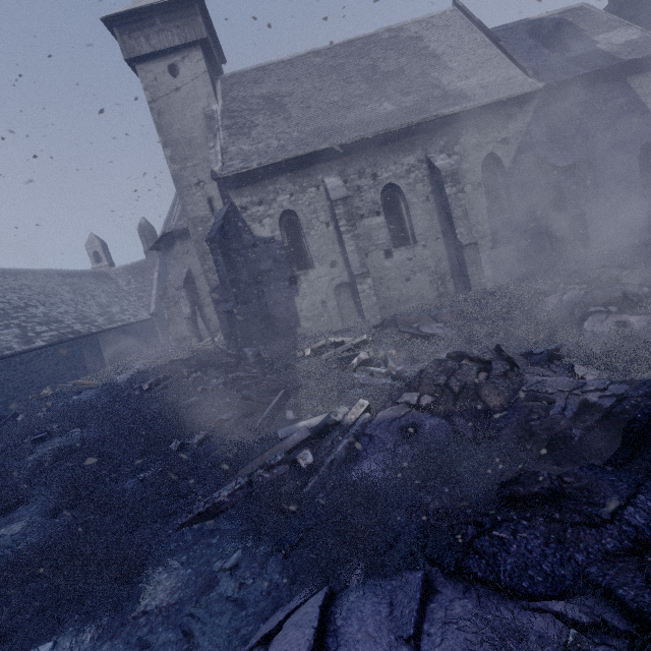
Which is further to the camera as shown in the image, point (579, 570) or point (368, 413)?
point (368, 413)

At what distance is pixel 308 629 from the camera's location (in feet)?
6.91

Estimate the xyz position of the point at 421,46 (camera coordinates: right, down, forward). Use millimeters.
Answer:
(4464, -12968, 15117)

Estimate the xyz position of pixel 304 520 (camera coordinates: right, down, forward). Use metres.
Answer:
(-0.21, 1.93, 3.22)

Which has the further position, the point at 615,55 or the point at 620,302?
the point at 615,55

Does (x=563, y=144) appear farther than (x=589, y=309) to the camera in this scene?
Yes

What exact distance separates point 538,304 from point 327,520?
275 inches

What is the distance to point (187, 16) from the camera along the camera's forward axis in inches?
563

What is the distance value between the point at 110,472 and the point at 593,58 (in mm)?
21664

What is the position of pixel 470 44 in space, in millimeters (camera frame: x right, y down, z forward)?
(6534, -12677, 14672)

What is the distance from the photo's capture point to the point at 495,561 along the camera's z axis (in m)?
2.19

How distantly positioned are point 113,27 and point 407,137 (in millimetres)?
13669

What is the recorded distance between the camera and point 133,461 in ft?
19.2

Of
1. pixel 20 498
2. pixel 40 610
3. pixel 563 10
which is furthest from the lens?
pixel 563 10

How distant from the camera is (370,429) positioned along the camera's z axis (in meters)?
4.10

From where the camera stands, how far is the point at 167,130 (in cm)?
1502

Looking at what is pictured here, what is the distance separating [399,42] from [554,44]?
6893mm

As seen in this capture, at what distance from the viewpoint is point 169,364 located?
47.3ft

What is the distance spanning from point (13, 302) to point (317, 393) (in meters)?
23.7

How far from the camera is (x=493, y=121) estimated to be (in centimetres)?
1314

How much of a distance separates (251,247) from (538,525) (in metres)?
13.0

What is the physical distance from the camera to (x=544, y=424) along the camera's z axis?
333 cm

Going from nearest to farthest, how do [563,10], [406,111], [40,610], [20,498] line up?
1. [40,610]
2. [20,498]
3. [406,111]
4. [563,10]
